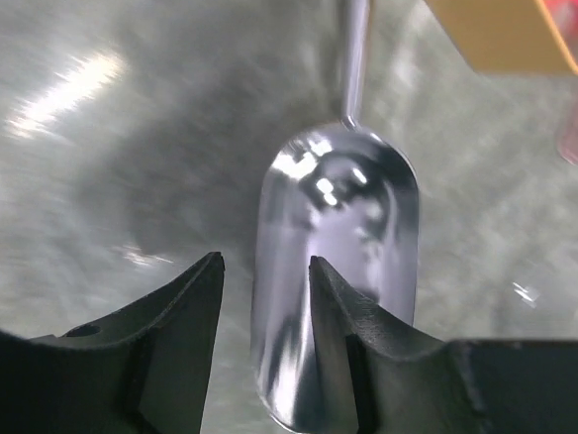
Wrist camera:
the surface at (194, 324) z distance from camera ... 4.0 in
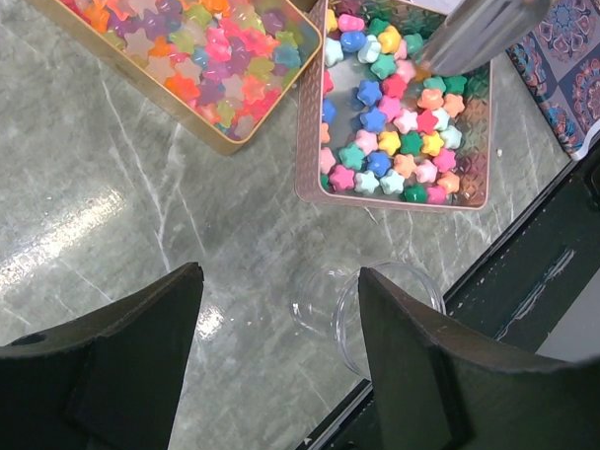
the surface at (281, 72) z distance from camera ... 12.5 in
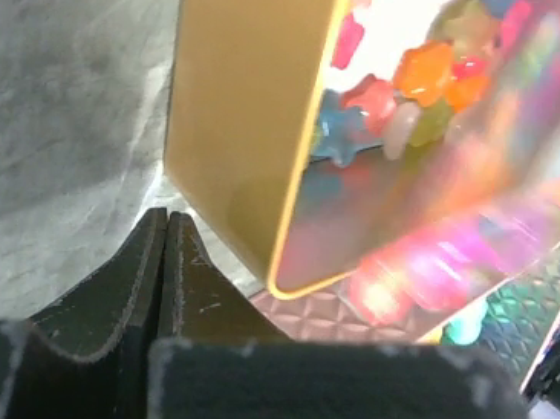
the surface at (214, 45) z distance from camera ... 5.2 in
